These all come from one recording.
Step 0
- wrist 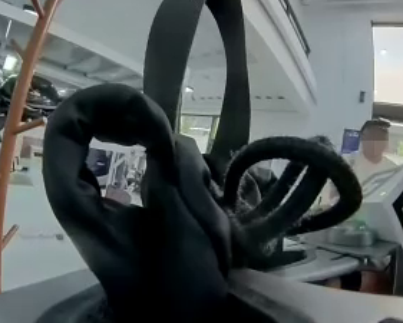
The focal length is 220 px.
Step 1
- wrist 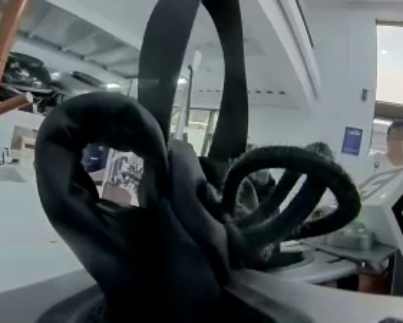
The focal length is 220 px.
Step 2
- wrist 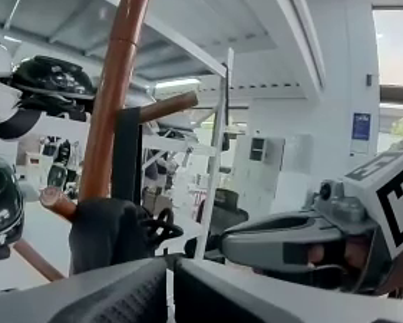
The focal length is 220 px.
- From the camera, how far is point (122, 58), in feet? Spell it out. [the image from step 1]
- Four feet.
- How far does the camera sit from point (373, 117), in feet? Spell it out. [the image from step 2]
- Eleven feet.
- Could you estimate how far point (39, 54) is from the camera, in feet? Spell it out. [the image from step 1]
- Three feet.
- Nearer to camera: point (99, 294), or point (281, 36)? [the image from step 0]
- Point (99, 294).
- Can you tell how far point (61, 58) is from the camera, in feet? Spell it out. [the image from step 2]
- Three feet.
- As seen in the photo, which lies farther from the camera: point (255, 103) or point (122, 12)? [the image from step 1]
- Point (255, 103).
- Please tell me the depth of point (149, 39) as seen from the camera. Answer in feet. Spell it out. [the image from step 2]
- Three feet.
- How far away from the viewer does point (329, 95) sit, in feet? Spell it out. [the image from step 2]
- Twelve feet.
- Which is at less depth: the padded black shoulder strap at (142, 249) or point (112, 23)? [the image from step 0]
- The padded black shoulder strap at (142, 249).
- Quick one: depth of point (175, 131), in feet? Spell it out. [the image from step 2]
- Three feet.
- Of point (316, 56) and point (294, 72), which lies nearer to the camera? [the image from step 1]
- Point (294, 72).
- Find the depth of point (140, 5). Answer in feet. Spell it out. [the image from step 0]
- Six feet.
